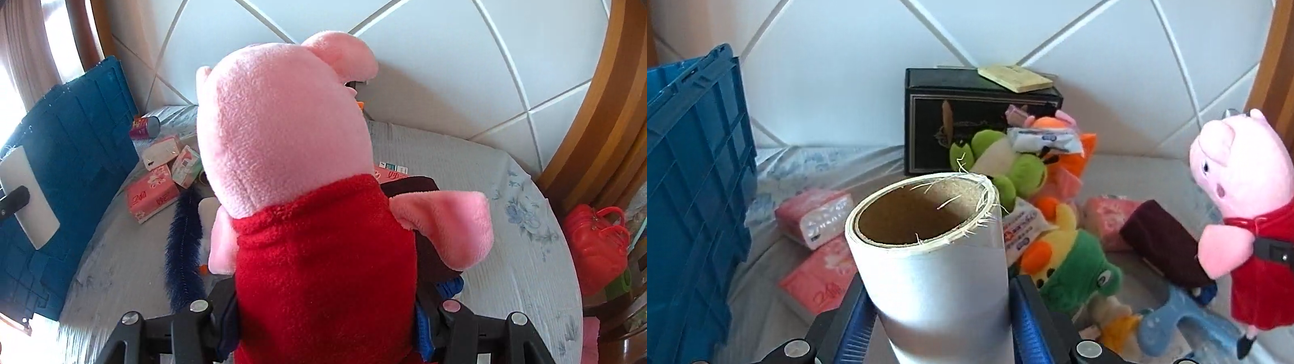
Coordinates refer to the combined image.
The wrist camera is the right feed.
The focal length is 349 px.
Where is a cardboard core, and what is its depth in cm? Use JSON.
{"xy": [934, 286], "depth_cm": 8.9}
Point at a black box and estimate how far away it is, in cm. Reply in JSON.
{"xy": [979, 116], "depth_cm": 59.8}
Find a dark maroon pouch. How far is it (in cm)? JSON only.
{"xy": [1165, 247], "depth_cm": 46.3}
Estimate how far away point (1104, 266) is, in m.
0.382
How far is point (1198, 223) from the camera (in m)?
0.618
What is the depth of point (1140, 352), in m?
0.371
